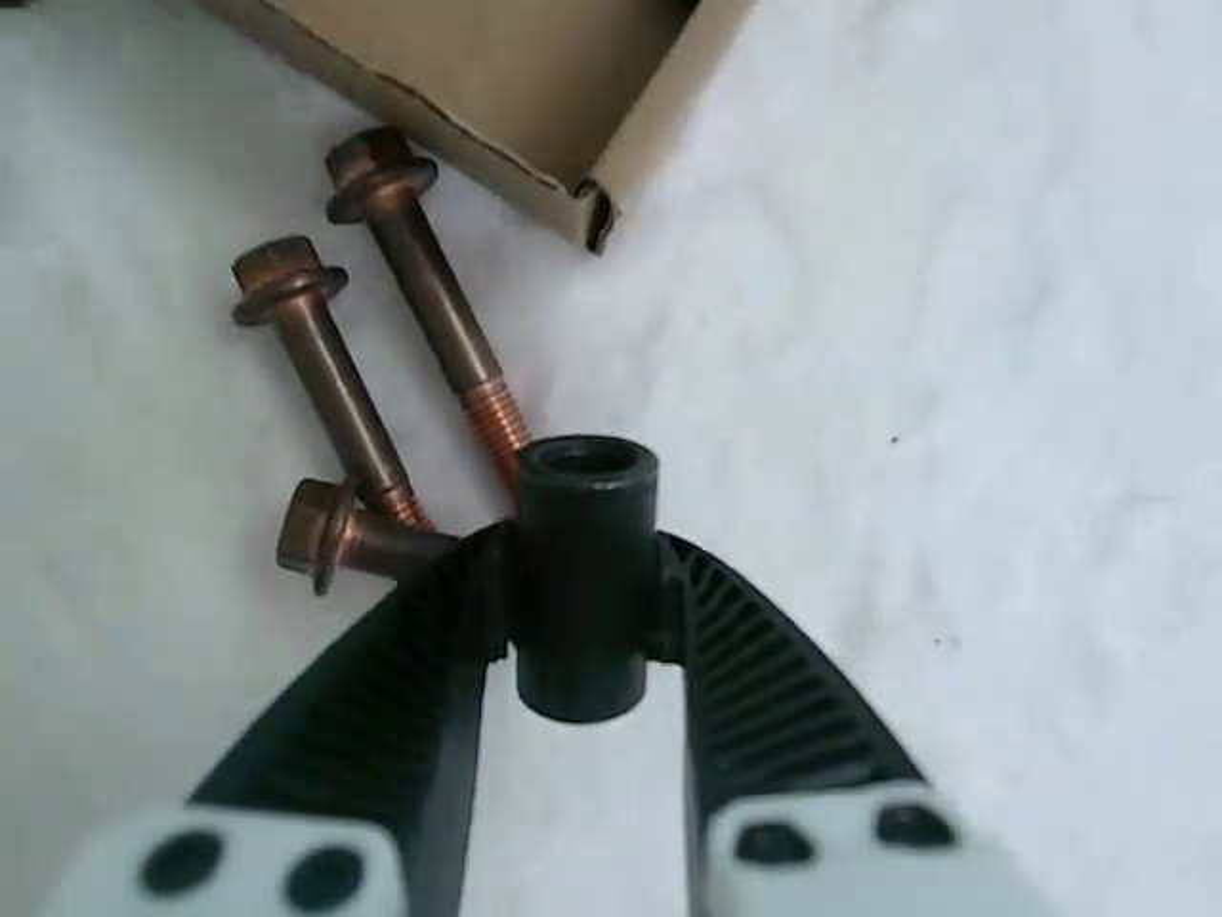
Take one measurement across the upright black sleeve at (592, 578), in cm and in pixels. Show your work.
True size ≈ 1.9 cm
Edges: (520, 578), (659, 578)
Size in pixels = 659 - 520 = 139 px
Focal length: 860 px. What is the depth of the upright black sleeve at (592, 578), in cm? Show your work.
Distance from the camera = focal length · true size / size in pixels = 860 · 1.9 / 139 = 11.8 cm
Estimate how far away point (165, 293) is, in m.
0.16
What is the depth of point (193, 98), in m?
0.16
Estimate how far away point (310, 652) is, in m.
0.16
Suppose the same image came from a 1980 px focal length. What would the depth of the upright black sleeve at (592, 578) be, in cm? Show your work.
Distance from the camera = focal length · true size / size in pixels = 1980 · 1.9 / 139 = 27.1 cm
